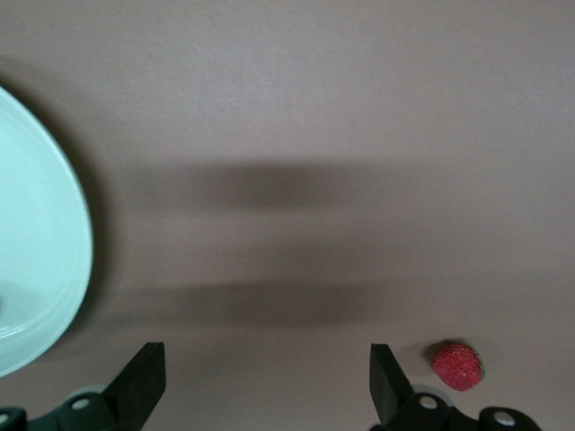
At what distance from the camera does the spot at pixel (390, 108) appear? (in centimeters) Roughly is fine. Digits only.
22
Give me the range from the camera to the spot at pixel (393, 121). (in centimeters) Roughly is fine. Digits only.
22
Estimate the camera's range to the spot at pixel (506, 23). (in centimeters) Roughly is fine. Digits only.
21
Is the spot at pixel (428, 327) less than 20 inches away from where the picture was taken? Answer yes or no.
Yes
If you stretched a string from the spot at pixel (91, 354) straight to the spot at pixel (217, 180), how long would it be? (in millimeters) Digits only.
152
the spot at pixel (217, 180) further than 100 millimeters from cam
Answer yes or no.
Yes
